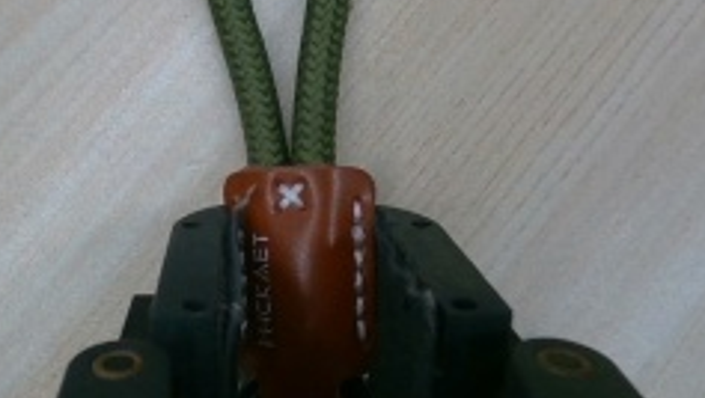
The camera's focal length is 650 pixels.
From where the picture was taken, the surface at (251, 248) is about 3.5 in away.
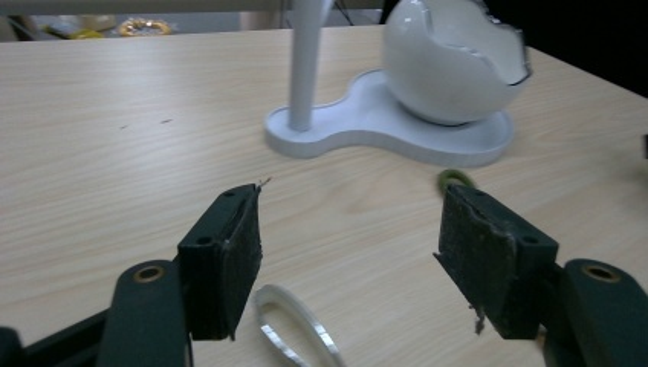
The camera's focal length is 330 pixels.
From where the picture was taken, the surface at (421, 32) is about 10.5 in away.
